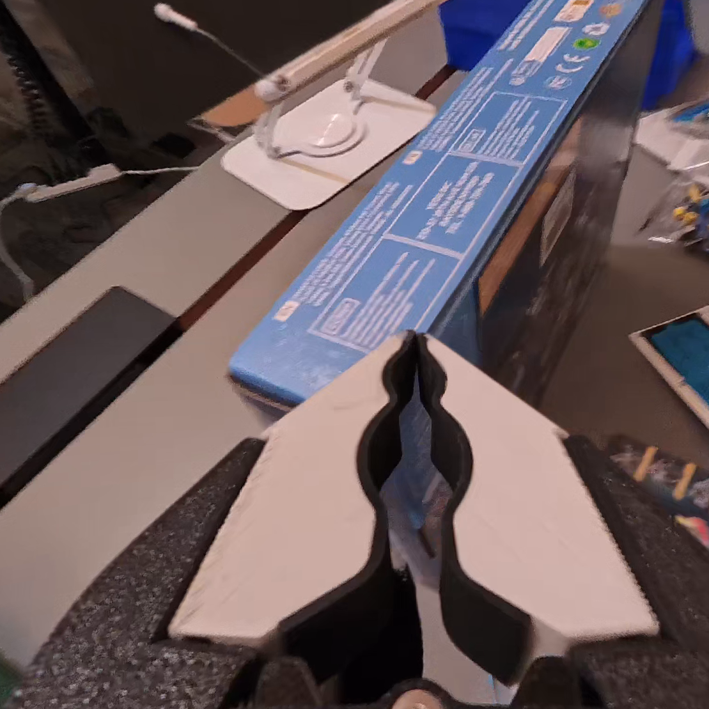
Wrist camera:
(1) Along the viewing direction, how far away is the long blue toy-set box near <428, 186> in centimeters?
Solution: 20.7 cm.
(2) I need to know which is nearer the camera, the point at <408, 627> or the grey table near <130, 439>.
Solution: The point at <408, 627>.
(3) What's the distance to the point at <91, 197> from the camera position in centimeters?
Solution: 198.5 cm.
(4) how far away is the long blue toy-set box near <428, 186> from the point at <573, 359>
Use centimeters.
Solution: 25.2 cm.
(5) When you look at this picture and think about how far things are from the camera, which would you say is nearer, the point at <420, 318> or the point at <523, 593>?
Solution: The point at <523, 593>.
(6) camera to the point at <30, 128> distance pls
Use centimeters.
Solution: 237.9 cm.
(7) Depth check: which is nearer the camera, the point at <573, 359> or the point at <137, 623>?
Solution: The point at <137, 623>.
